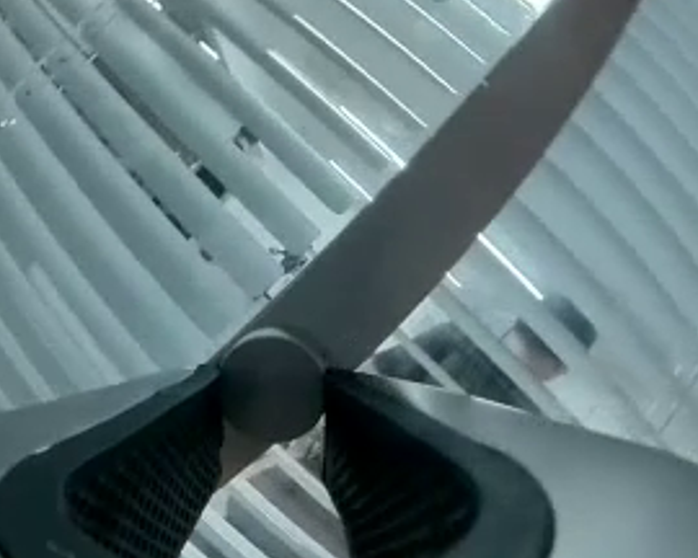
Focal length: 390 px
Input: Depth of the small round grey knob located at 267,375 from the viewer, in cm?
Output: 11.8 cm.
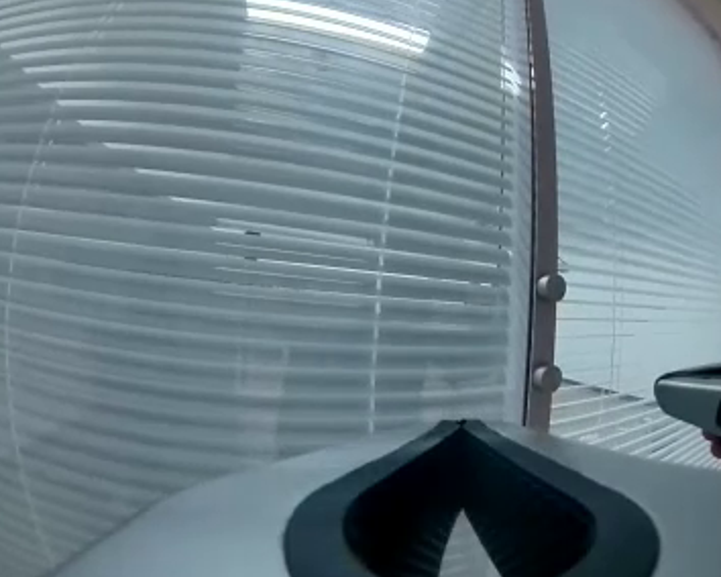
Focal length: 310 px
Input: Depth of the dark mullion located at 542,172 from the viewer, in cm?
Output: 29.1 cm.
